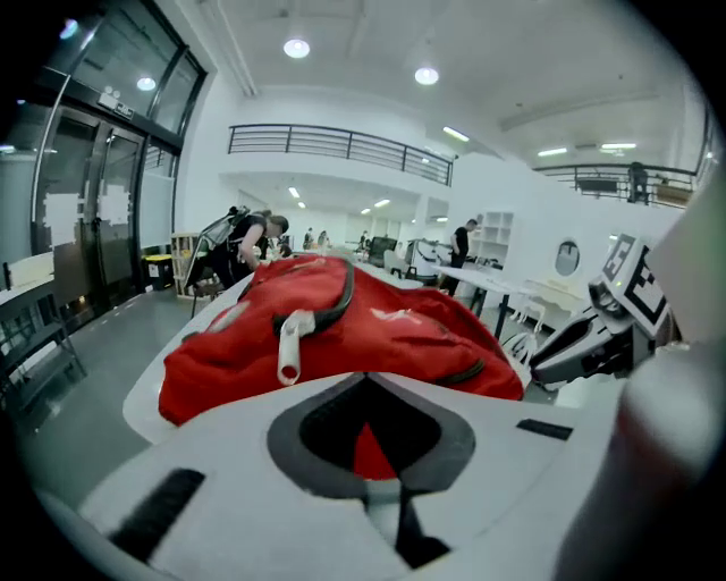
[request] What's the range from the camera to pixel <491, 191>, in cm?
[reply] 288.7 centimetres.
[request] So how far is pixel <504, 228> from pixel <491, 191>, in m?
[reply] 0.974 metres.
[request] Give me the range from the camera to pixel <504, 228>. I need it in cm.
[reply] 267.1 centimetres.
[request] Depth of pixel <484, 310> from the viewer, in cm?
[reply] 273.6 centimetres.
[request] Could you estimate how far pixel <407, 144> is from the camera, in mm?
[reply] 3785 millimetres.
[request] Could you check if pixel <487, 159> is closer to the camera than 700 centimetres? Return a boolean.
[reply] True
